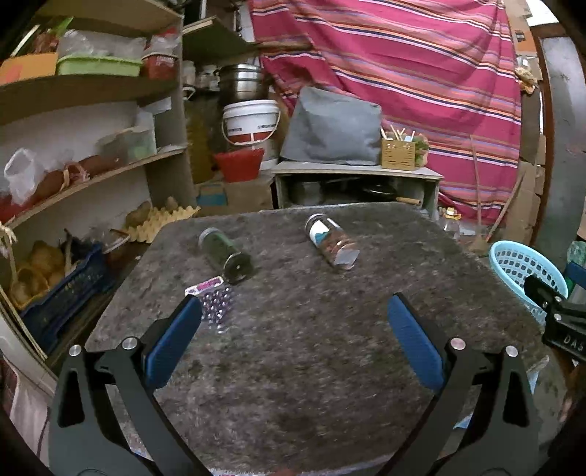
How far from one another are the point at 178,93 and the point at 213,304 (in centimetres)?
84.9

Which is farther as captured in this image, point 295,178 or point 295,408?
point 295,178

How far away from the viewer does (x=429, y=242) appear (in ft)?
1.387

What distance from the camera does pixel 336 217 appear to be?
0.566 m

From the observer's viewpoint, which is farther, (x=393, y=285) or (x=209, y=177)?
(x=209, y=177)

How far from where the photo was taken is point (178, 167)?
0.837 meters

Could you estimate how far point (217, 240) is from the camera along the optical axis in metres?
0.388

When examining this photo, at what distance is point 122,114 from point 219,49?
0.662m

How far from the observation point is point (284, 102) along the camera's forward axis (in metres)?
1.169

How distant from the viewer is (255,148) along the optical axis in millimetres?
1059

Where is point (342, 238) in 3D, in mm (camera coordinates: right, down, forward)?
(84, 9, 380)

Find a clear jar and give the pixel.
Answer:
(332, 242)

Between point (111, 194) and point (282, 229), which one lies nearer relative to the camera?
point (282, 229)

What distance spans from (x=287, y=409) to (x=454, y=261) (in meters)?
0.382

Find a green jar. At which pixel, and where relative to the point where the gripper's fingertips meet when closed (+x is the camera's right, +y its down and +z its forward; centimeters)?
(225,253), offset (-10.7, -0.3, 22.0)

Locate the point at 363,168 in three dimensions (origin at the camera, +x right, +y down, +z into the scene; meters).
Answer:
(0.298, -0.272, 0.893)

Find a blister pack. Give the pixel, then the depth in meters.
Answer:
(212, 304), 0.300 meters

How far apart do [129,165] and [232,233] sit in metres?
0.394

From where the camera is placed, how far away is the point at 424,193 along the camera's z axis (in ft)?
3.001

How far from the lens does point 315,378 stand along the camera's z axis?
20.1 centimetres
